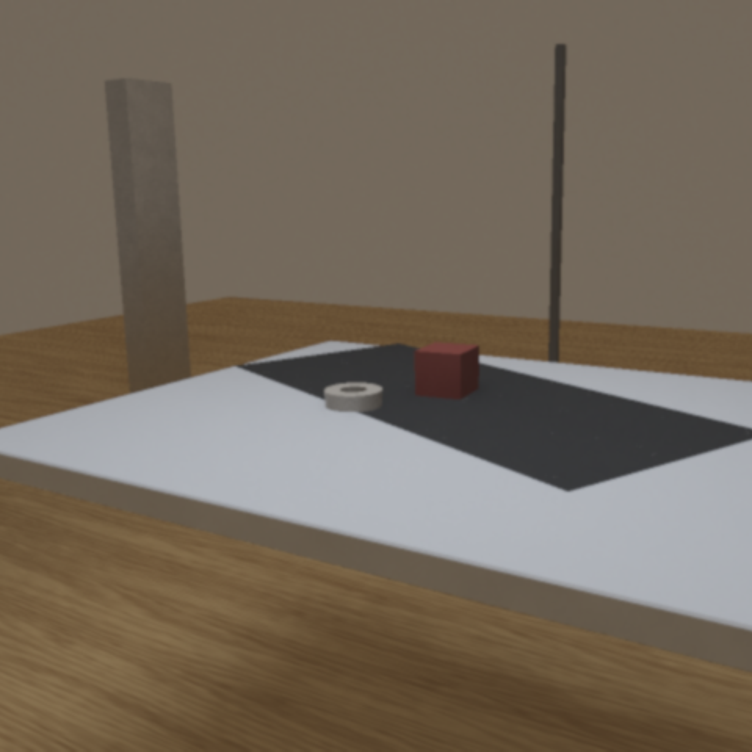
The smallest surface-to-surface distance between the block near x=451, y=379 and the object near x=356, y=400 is 5 cm.
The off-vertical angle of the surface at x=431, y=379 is 0°.
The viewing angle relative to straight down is 78°.
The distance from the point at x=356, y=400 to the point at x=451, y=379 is 13 cm.
